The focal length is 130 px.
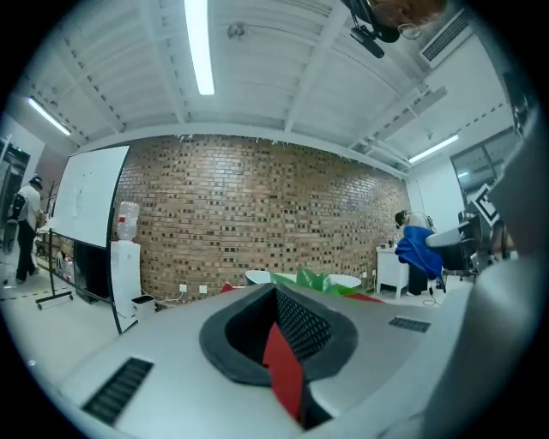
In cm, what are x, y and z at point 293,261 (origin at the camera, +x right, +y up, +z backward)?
(26.6, -64.7, -184.9)

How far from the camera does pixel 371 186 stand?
2604 mm

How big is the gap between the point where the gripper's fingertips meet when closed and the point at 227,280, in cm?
181.3

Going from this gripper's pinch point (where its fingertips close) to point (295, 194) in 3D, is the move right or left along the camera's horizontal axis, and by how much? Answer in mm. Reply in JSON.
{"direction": "right", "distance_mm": 311}

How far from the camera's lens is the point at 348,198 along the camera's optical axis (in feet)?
7.660

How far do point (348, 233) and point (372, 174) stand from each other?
181.6 centimetres

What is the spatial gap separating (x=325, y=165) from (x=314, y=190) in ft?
2.138

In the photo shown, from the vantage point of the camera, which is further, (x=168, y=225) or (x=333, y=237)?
(x=333, y=237)

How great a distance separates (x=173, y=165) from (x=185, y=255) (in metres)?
1.462

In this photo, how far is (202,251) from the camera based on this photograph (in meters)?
1.605

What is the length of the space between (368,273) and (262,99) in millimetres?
3852

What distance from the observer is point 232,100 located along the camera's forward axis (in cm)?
182.1

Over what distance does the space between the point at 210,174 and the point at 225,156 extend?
392mm

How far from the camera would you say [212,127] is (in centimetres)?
201.0

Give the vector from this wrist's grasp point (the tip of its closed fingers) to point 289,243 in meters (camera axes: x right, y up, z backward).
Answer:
(0.196, -0.330, -1.776)

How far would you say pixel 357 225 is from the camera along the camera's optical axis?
89.36 inches

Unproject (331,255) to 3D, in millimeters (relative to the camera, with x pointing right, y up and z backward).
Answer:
(923, -631, -2019)

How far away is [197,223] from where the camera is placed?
5.450 ft

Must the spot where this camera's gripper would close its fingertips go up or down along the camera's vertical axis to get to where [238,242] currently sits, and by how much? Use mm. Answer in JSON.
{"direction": "down", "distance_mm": 291}

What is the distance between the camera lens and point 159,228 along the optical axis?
4.999 feet

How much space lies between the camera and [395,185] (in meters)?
2.944

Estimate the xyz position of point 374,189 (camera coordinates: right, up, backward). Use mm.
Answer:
(2321, 638, -2618)

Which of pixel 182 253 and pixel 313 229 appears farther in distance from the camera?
pixel 313 229

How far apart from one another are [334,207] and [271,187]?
115.8 centimetres

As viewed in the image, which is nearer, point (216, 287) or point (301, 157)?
point (216, 287)
